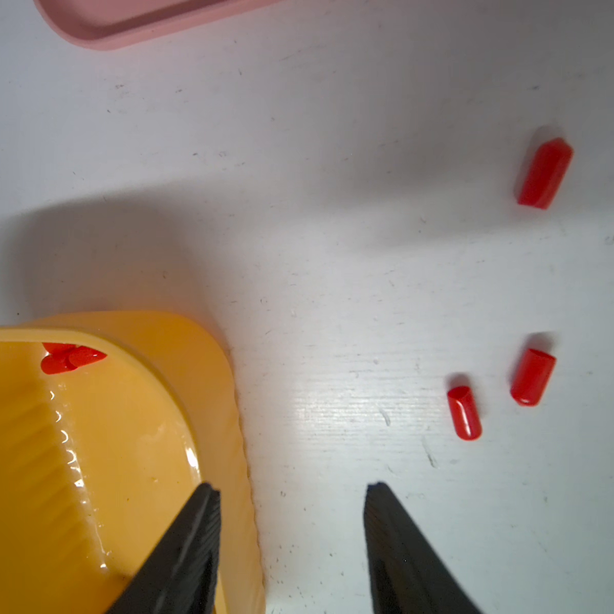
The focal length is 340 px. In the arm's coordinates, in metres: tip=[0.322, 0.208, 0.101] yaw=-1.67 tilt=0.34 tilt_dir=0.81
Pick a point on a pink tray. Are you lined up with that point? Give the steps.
Pink tray: pixel (97, 24)
Where the gripper would land: (334, 364)
Gap right in the image ≈ -0.116 m
Gap up in the image ≈ 0.150 m
Image right, in the arm's axes = (cos(yaw), sin(yaw)) = (cos(-1.67), sin(-1.67)) = (-0.099, -0.995)
Image up, in the arm's axes = (-sin(yaw), cos(yaw)) = (0.995, -0.099)
Move = gap right · image right + gap up · image up = -0.116 · (-0.099, -0.995) + 0.150 · (0.995, -0.099) = (0.161, 0.101) m
New position = tip + move = (0.322, 0.208) + (0.161, 0.101) = (0.483, 0.309) m
Distance to move = √(0.161² + 0.101²) = 0.190 m
Lined up (within 0.02 m)? 0.190 ≥ 0.02, so no
